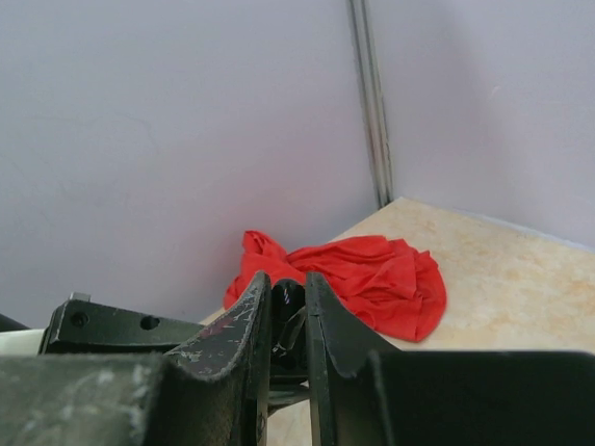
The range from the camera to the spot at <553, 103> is 23 in.
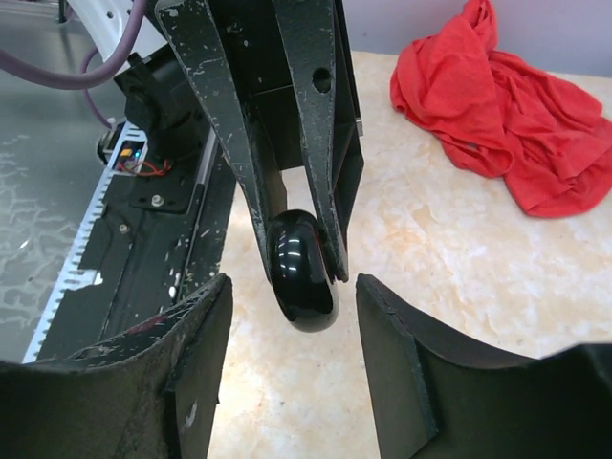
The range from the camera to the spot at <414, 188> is 20 in.
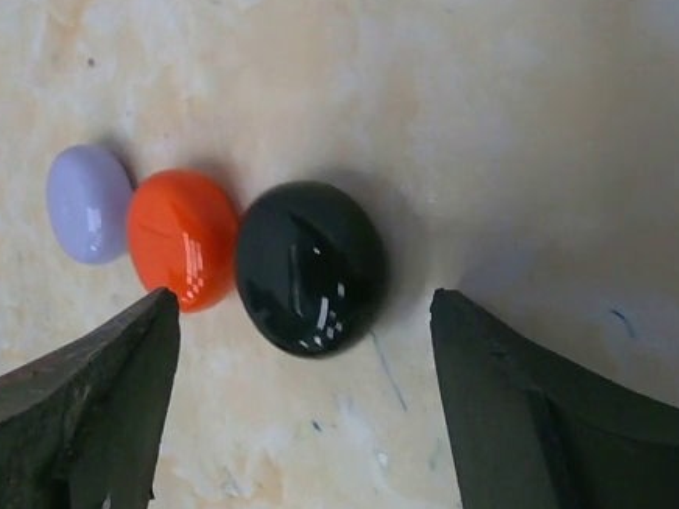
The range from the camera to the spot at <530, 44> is 5 in.
